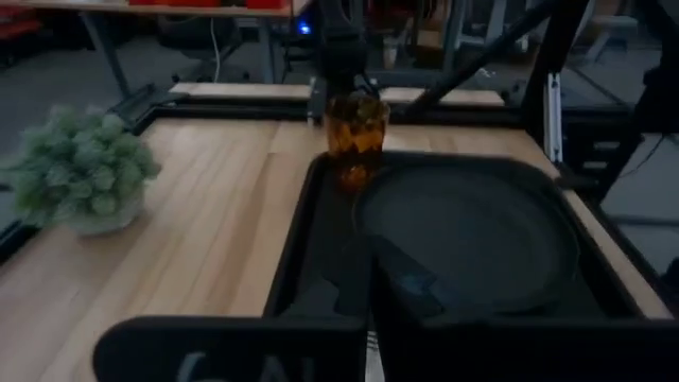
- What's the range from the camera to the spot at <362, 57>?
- It's roughly 0.588 metres from the lens.
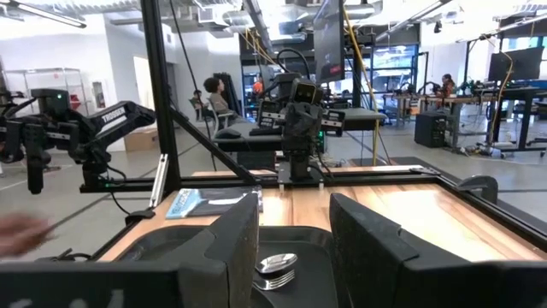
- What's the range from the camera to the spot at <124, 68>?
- It's roughly 5.356 metres from the lens.
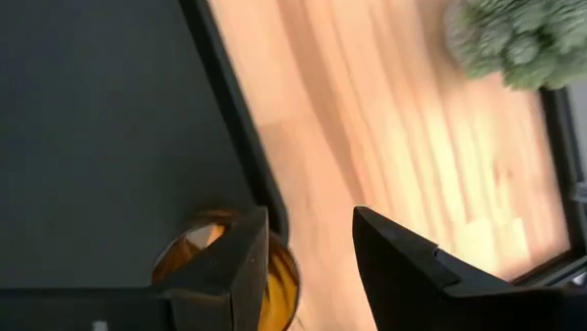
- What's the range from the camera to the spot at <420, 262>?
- It's roughly 0.069 metres from the lens.
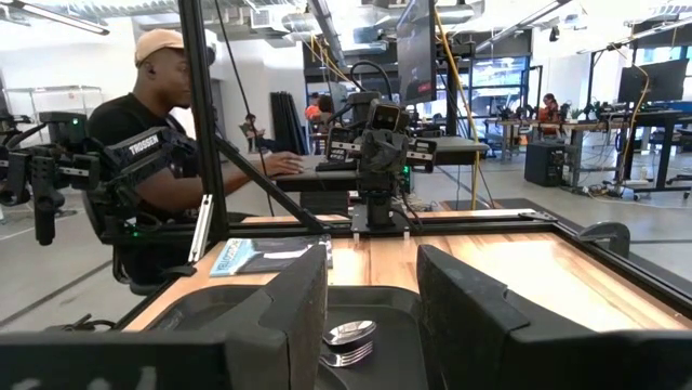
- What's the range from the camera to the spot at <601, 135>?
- It's roughly 4.764 metres from the lens.
